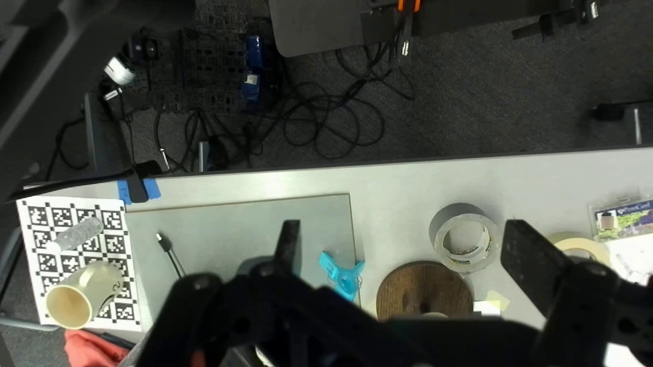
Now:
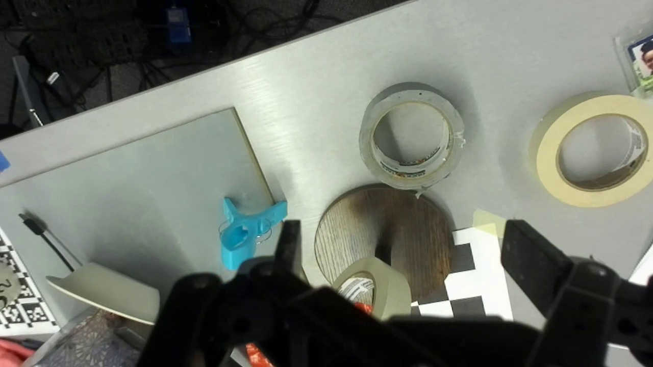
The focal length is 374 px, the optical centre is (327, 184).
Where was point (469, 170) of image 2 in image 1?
[492, 263]
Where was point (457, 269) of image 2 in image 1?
hidden
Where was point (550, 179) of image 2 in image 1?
hidden
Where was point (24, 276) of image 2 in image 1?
[130, 280]
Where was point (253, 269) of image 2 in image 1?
on the gripper
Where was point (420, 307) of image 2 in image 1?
hidden
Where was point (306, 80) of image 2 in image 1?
[403, 188]
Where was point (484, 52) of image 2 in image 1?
[516, 196]
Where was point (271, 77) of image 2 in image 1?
[380, 181]
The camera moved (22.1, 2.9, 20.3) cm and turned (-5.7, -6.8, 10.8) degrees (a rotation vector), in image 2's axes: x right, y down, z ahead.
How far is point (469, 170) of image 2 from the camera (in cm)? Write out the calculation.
Same point in image 1: (492, 263)
Lens distortion: small
Corrected for the turn = (492, 263) rotated by (5.7, 6.8, -10.8) degrees = (555, 191)
Shift in x = 555 - 469 = 86 px
Pixels from centre = 555 - 327 = 228 px
Depth = (focal length * move right - pixels from centre * move ahead) / shift = (374 * 22.1 - 228 * 20.3) / 86 = (8265.4 - 4628.4) / 86 = 3637 / 86 = 42.3 cm
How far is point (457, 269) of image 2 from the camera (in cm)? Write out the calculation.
Same point in image 1: hidden, so can't triangulate
Estimated depth: about 47.3 cm
